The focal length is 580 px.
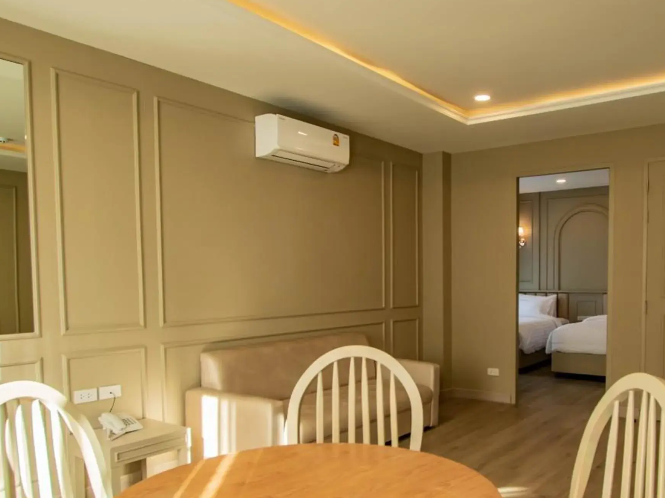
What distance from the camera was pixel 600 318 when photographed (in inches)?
260

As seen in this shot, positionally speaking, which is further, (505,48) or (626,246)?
(626,246)

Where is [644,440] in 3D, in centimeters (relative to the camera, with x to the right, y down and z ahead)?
(77, 47, 131)

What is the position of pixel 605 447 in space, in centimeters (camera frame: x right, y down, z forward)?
(200, 145, 393)

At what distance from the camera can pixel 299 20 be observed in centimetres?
318

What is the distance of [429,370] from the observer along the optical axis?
14.3 feet

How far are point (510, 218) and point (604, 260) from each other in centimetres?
358

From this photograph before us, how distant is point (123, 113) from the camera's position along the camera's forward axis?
3.45 meters

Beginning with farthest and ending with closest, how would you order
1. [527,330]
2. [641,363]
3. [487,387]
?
[527,330] > [487,387] > [641,363]

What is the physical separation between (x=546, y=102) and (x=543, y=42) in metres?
1.14

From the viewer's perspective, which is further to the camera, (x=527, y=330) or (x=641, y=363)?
(x=527, y=330)

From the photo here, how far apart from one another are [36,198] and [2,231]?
0.22 metres

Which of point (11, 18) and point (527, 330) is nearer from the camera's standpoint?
point (11, 18)

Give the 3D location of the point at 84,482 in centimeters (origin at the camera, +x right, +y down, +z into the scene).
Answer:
(-133, 127, 319)

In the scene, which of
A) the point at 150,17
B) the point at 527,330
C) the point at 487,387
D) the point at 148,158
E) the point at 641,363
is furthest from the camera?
the point at 527,330

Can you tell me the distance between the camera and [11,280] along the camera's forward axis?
9.84 feet

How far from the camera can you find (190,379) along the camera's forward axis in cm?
365

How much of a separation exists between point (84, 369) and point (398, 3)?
2486 mm

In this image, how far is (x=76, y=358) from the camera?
3.16 metres

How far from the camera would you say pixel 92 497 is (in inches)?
129

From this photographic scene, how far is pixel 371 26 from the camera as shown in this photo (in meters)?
3.20

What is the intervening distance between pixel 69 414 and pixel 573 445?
3517 mm

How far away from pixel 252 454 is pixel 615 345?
3992mm
